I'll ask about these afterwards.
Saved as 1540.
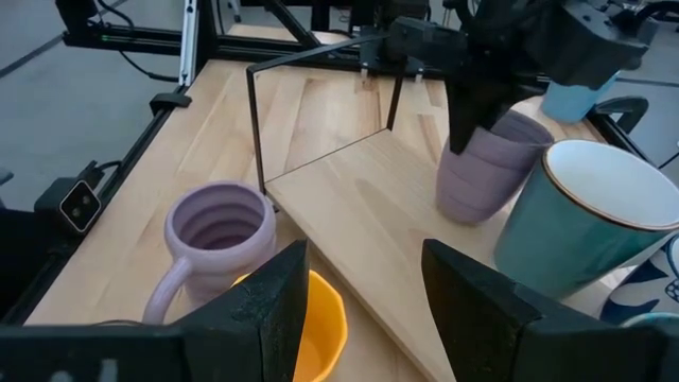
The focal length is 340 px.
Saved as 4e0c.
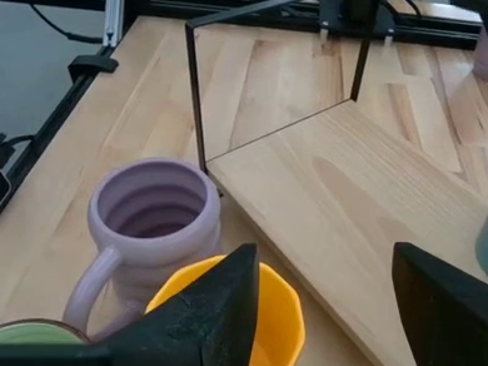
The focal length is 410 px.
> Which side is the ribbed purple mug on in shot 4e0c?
left
